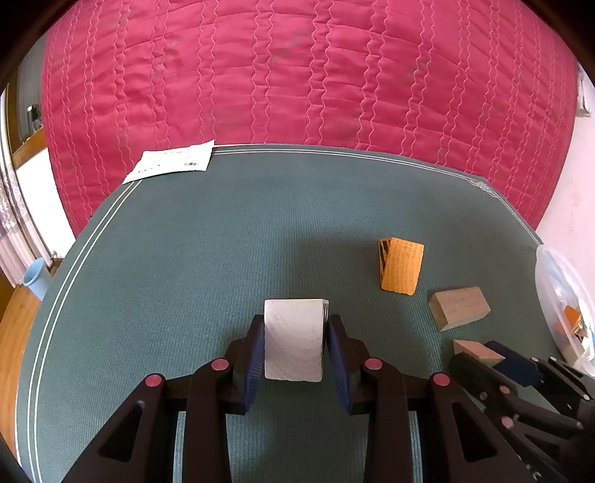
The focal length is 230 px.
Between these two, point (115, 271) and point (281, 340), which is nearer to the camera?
point (281, 340)

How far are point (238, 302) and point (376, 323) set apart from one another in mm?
98

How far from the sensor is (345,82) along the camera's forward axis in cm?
31.6

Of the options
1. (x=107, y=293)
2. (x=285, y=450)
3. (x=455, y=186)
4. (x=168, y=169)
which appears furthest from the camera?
(x=455, y=186)

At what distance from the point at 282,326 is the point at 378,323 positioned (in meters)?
0.076

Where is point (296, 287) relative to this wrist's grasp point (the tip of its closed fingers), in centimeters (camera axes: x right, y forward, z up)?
(-0.1, 3.7, 1.5)

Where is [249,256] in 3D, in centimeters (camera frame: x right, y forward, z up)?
(-4.1, 18.6, 0.4)

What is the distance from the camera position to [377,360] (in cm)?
8.0

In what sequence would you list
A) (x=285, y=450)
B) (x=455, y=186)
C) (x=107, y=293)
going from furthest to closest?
(x=455, y=186)
(x=107, y=293)
(x=285, y=450)

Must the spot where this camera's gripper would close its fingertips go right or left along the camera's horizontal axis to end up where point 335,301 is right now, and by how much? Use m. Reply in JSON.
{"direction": "right", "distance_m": 0.027}

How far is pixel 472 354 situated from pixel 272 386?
0.441ft

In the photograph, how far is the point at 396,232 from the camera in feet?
0.736

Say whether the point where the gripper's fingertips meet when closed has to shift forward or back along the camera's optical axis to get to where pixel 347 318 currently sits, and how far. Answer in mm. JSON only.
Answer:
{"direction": "forward", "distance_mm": 21}

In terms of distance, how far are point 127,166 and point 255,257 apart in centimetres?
44.3

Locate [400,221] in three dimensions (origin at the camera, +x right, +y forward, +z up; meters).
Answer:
(0.115, 0.239, 0.045)

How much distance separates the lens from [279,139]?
0.387 m

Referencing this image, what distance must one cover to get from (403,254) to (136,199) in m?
0.316

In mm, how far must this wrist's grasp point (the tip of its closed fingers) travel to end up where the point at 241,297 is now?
50

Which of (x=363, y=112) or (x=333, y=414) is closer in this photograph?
(x=333, y=414)

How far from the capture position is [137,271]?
0.163 m

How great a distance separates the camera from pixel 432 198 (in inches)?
11.50

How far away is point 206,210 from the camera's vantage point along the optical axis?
0.744ft

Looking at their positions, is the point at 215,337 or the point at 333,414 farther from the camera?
the point at 215,337

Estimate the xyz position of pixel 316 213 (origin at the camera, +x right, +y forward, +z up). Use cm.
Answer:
(1.8, 23.4, 4.9)

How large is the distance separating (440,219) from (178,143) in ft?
1.550

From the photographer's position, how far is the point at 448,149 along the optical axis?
397mm

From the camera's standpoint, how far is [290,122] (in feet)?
1.201
